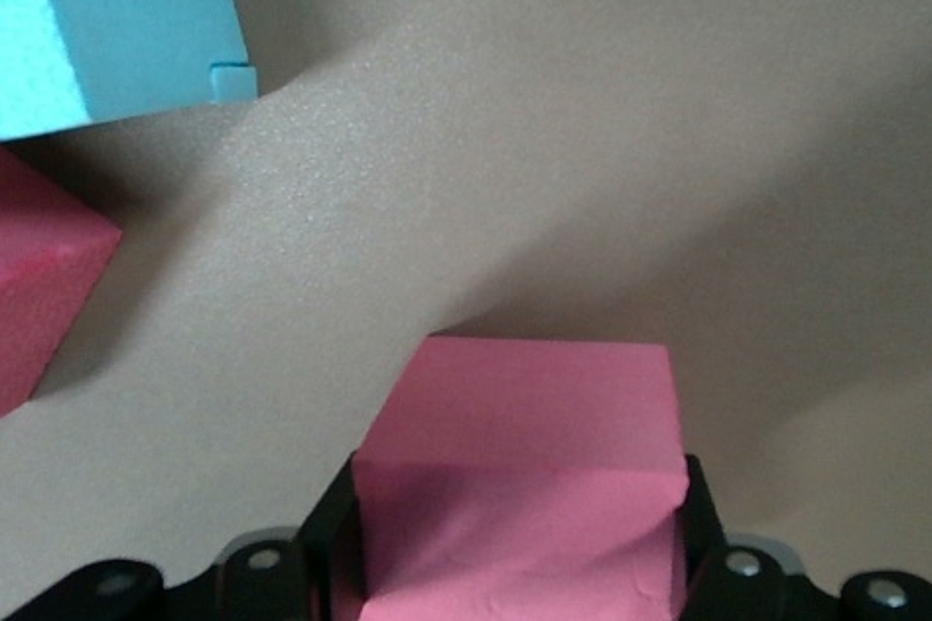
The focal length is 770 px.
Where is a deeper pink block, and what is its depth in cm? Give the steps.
Position in the image: (519, 464)
Edges: (363, 513), (674, 513)
Span in the image = 674 - 363 = 311 px
Physical span: about 5.5 cm
Depth = focal length * physical span / span in the image = 770 * 5.5 / 311 = 13.6 cm
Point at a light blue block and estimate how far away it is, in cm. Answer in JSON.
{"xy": [85, 10], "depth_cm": 12.0}
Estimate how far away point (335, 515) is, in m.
0.130
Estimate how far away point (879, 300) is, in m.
0.181
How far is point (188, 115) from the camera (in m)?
0.178
